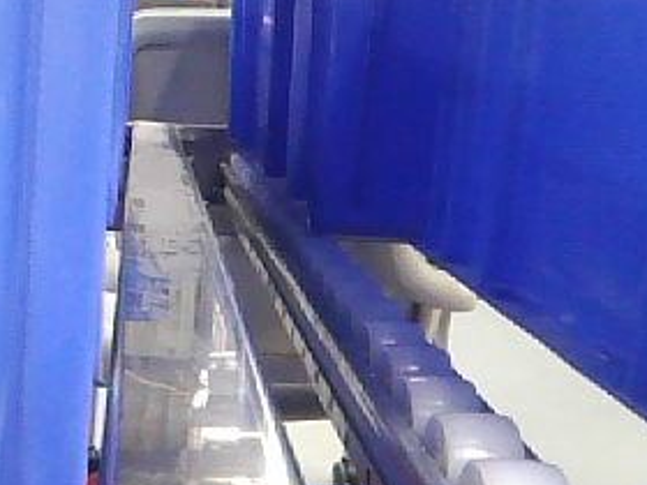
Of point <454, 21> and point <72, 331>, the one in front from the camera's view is point <72, 331>.
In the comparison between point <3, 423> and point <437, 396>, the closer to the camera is point <3, 423>.
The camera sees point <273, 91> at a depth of 750mm.
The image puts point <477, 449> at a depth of 340mm.
